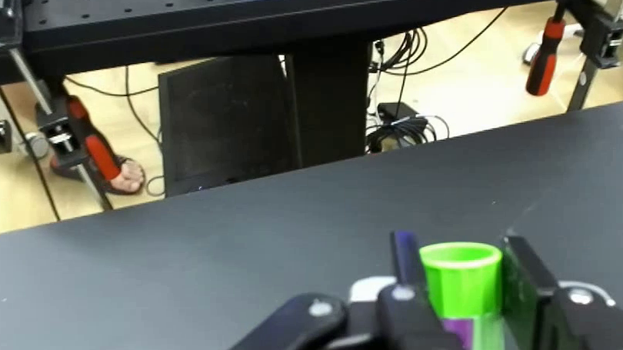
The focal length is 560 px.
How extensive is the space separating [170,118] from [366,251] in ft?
2.245

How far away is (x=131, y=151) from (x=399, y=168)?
4.155 ft

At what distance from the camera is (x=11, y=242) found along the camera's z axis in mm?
460

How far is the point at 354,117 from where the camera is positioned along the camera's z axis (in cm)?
60.6

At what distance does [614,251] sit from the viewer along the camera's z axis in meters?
0.422

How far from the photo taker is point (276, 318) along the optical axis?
11.6cm

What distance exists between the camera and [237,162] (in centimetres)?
95.1

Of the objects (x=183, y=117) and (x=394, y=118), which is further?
(x=394, y=118)

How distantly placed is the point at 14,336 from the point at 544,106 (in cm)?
161.4

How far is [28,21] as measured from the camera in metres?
0.429

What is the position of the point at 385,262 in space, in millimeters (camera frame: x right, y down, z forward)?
(57, 68, 427)

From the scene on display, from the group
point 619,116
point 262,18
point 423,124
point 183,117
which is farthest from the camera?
point 423,124

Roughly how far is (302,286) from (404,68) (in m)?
1.412

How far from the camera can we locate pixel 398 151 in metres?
0.510

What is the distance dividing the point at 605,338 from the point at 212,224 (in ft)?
1.275

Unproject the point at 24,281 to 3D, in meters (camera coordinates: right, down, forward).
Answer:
(-0.210, 0.080, 0.434)

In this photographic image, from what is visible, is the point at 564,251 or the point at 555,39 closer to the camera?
the point at 564,251

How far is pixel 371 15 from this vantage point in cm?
47.2

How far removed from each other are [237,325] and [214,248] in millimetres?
72

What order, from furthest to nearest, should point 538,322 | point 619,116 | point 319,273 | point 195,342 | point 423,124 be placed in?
point 423,124 → point 619,116 → point 319,273 → point 195,342 → point 538,322

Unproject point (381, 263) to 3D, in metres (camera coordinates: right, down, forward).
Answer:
(0.054, 0.068, 0.427)

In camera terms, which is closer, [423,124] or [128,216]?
[128,216]

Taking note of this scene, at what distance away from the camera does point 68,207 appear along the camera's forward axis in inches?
60.04
